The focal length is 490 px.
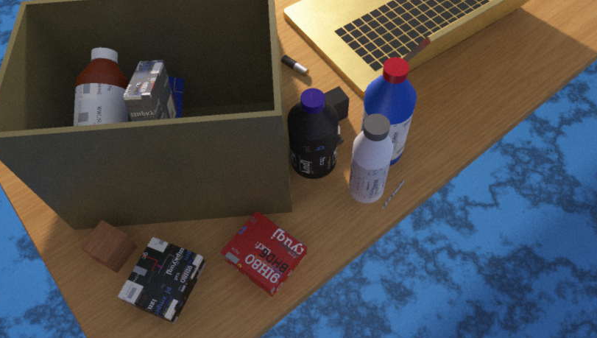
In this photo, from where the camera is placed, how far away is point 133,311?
24.02 inches

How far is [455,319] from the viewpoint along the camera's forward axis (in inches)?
49.90

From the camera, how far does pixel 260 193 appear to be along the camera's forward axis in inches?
24.37

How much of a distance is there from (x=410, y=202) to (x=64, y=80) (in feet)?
1.642

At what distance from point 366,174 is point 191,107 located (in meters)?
0.315

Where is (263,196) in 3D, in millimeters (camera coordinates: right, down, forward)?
(-44, 36, 628)

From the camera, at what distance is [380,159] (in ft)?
1.908

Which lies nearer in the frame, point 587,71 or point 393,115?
point 393,115

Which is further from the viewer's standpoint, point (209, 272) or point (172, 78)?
point (172, 78)

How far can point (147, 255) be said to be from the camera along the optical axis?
0.616 m

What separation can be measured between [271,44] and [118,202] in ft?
0.911

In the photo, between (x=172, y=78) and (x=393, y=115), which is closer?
(x=393, y=115)

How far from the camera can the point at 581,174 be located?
147.3cm

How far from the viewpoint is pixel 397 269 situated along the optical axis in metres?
1.341

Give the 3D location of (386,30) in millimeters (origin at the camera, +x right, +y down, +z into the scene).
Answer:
(149, -234, 826)

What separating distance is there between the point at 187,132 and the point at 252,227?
18.5 centimetres

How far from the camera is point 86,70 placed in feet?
1.891
